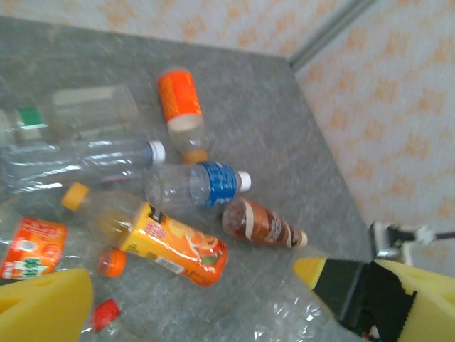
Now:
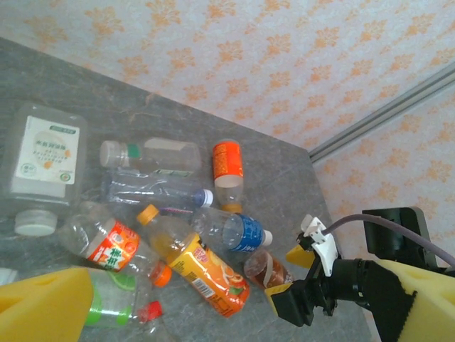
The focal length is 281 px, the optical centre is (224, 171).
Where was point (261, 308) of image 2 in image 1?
[250, 258]
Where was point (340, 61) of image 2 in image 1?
out of view
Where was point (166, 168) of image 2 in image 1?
[89, 128]
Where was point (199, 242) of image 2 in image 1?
[150, 216]
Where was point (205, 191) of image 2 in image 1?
[153, 145]
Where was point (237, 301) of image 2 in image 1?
[213, 270]
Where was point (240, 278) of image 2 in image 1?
[214, 241]
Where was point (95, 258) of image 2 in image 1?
[7, 276]
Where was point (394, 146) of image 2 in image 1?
[391, 29]
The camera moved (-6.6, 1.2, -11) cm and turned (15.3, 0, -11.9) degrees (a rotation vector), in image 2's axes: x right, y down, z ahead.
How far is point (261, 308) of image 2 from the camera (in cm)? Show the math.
In image 1: (250, 258)
Lens distortion: small
Corrected for the turn = (250, 258) rotated by (-15.3, 0, 11.9) degrees = (224, 354)
Disparity in y = 354 - 308 = 46 px
Pixels from centre = 354 - 171 = 183 px
Depth = (focal length * move down - pixels from centre * move ahead) / disparity = (281 * 1.2 - 183 * (-11)) / 46 = (337.2 - (-2013)) / 46 = 2350.2 / 46 = 51.1 cm
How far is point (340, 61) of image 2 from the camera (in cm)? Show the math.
In image 1: out of view, so can't triangulate
Depth ~ 60.5 cm
